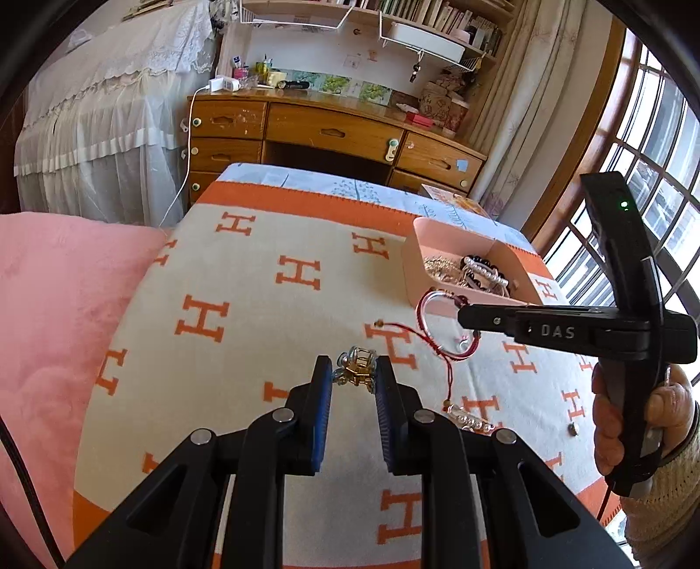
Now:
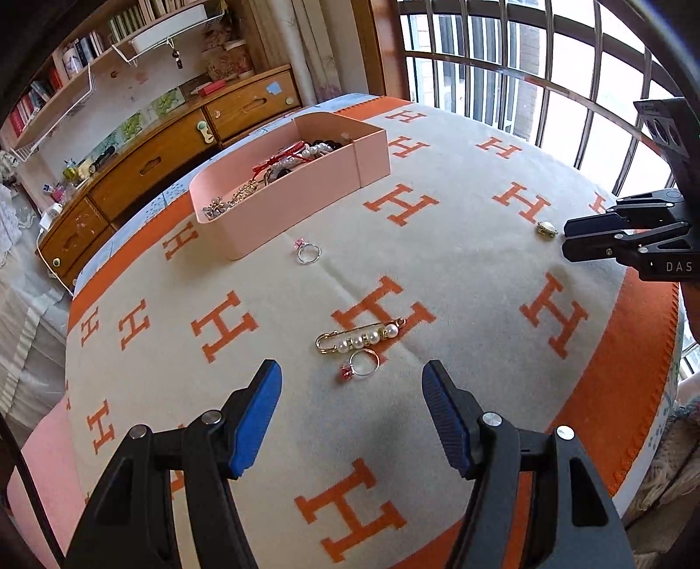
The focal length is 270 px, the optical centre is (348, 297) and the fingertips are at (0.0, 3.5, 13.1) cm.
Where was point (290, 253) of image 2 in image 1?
[454, 338]
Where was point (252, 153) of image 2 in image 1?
[456, 238]
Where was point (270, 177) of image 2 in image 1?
[468, 277]
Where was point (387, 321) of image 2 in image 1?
[485, 421]
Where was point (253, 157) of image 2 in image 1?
[455, 241]
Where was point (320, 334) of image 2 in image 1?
[453, 403]
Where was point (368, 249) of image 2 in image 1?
[493, 373]
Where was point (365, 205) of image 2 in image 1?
[503, 343]
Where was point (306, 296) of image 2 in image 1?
[452, 374]
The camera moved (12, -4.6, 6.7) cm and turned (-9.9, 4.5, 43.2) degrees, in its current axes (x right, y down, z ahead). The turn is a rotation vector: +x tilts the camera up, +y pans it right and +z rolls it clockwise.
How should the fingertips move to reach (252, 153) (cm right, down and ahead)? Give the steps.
Same point in image 1: (456, 238)
Lens distortion: too large to triangulate
Estimated depth ≈ 26.8 cm
Right of the camera ≈ -11.2 cm
Down from the camera ≈ -16.7 cm
Offset = (right, down, depth) − fingertips = (-11.2, -16.7, 26.8) − (0.0, 3.5, 13.1) = (-11.2, -20.2, 13.7) cm
Between the fingers? no
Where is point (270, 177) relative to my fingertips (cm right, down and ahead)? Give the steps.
Same point in image 1: (468, 277)
Lens distortion: too large to triangulate
Estimated depth ≈ 23.2 cm
Right of the camera ≈ -7.4 cm
Down from the camera ≈ -11.4 cm
Offset = (right, down, depth) − fingertips = (-7.4, -11.4, 23.2) − (0.0, 3.5, 13.1) = (-7.4, -14.9, 10.1) cm
Between the fingers? no
